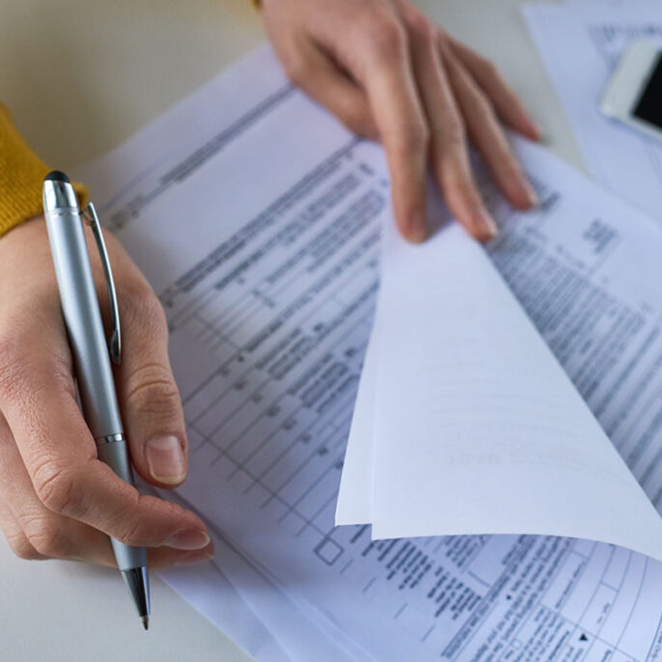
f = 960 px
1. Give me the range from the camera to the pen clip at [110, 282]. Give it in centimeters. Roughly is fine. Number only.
27
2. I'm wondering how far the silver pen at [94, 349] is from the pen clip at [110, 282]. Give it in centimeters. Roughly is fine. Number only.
2
